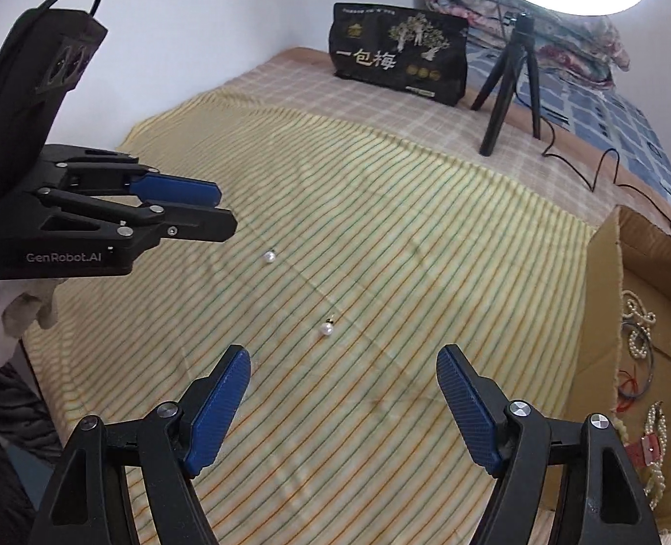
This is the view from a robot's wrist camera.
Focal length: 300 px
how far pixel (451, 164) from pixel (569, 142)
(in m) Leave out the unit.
0.268
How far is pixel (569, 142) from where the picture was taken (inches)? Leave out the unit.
13.4
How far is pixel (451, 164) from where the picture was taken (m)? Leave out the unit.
0.295
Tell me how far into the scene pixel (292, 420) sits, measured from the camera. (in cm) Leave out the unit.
16.9
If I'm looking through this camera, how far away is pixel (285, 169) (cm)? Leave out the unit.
29.9
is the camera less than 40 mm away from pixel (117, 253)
No.
